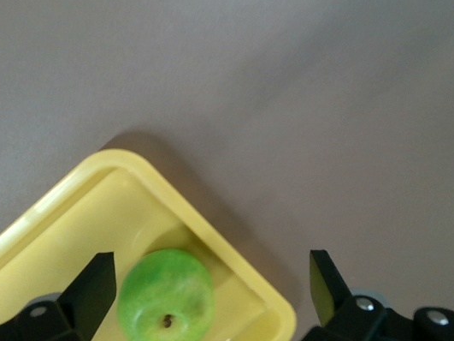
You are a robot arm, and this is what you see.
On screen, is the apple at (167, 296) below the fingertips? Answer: yes
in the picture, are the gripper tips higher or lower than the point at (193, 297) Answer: higher
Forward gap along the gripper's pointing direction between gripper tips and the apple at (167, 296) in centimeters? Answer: 8.1
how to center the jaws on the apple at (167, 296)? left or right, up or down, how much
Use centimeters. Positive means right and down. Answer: -4.0, +7.3
